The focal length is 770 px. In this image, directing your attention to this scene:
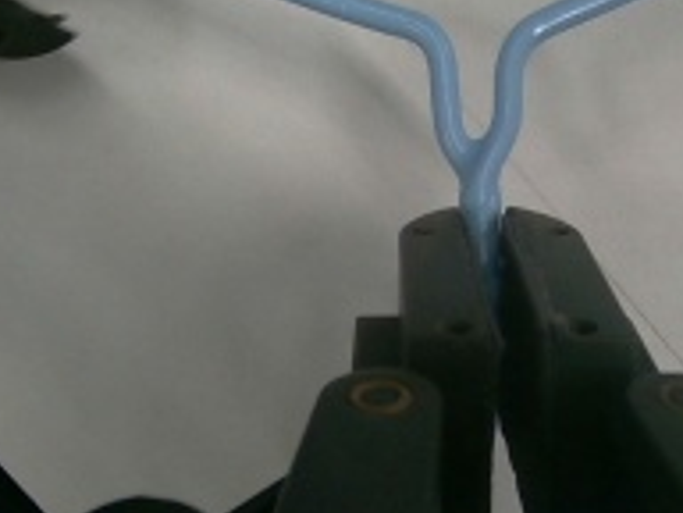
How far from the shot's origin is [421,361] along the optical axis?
76mm

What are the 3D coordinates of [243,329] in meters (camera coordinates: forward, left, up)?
(0.145, 0.018, -0.013)

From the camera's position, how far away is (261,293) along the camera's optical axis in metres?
0.144

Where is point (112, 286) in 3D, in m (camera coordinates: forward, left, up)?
(0.146, 0.042, -0.006)

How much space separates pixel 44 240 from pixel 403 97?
71 mm

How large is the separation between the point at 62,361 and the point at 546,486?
0.337ft

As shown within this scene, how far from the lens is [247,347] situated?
0.145 metres

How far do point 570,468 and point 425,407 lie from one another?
0.018 metres

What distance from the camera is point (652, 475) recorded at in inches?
2.47

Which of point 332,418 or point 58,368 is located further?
point 58,368

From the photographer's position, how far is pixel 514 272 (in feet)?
0.291

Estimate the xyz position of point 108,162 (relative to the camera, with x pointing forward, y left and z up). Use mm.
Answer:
(144, 42, 17)

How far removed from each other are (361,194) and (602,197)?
0.044 meters

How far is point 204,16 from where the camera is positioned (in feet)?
0.459

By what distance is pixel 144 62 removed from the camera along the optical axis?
0.142 meters

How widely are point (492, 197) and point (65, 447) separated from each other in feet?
0.317

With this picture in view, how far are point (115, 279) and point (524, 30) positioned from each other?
0.087m

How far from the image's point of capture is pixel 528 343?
0.261 feet

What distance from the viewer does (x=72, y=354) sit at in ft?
0.487

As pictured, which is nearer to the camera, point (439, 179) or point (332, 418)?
point (332, 418)

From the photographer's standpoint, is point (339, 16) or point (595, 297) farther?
point (339, 16)
